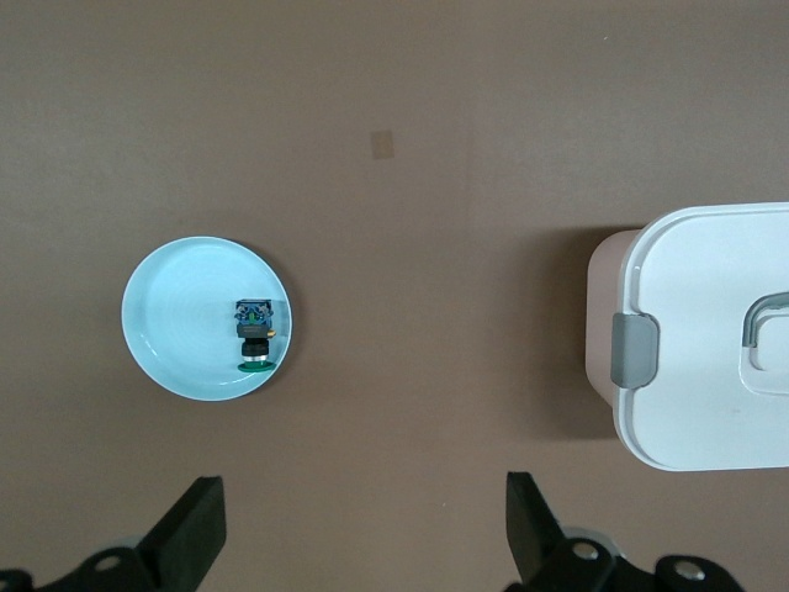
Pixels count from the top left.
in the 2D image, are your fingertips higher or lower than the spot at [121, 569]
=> higher
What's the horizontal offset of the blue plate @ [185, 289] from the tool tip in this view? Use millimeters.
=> left 227 mm
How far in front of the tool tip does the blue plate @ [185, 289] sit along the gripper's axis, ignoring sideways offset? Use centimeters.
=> 37.0 cm
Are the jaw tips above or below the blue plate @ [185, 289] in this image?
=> below
